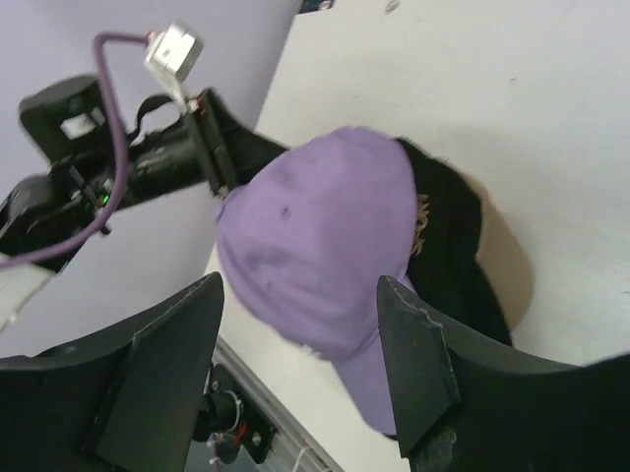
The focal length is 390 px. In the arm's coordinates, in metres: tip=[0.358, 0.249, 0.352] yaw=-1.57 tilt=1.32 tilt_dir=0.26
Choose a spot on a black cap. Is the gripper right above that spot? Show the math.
Black cap: pixel (455, 251)
Where the gripper would land: (500, 328)
Gap right in the picture ≈ -0.006 m
Gap up in the picture ≈ 0.052 m
Picture right, in the arm's axes = (cos(yaw), sin(yaw)) = (cos(-1.57), sin(-1.57)) = (0.001, -1.000)
Picture up, in the arm's axes = (-sin(yaw), cos(yaw)) = (1.000, 0.001)
Move = gap right · picture right + gap up · picture up = -0.006 · (0.001, -1.000) + 0.052 · (1.000, 0.001) = (0.052, 0.006) m
New position = tip + move = (0.358, 0.249) + (0.052, 0.006) = (0.410, 0.255) m
Distance to move = √(0.052² + 0.006²) = 0.052 m
Lined up (within 0.02 m)? 0.052 ≥ 0.02, so no
